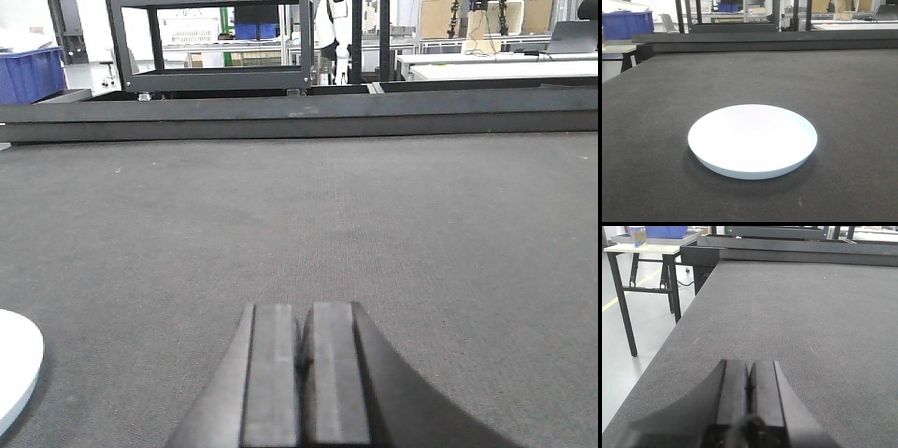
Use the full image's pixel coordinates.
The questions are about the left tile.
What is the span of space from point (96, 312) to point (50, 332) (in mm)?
38

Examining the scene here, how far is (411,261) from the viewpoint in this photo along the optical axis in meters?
0.47

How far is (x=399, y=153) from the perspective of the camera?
82.9cm

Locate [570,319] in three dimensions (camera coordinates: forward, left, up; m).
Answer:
(0.375, -0.219, -0.090)

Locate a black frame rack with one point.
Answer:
[215, 48]

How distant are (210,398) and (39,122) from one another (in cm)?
109.6

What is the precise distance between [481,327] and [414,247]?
0.469 feet

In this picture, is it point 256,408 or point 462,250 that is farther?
point 462,250

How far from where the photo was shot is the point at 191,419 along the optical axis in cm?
7.4

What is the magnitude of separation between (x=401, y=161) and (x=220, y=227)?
36.0 cm

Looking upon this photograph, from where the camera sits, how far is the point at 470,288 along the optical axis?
16.60 inches

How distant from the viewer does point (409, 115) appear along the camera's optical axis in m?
0.92

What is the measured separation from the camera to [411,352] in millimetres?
344

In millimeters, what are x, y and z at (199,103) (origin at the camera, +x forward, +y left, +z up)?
(970, 207, 219)

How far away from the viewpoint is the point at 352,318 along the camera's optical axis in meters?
0.10

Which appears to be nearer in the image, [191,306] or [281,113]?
[191,306]

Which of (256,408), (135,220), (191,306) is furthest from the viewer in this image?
(135,220)

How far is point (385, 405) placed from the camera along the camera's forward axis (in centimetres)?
7.4
